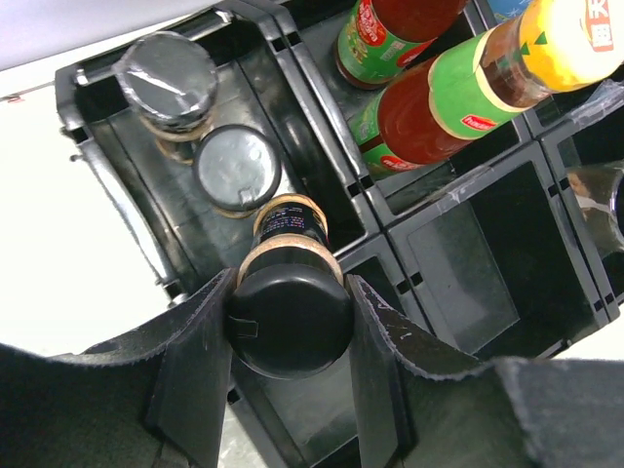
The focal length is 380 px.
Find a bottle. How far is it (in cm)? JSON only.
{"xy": [564, 46], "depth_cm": 11.5}
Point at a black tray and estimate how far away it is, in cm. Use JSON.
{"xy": [187, 243], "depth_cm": 27.0}
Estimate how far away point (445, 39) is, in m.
0.253
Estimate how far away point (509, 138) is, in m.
0.247
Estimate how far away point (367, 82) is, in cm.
28.0
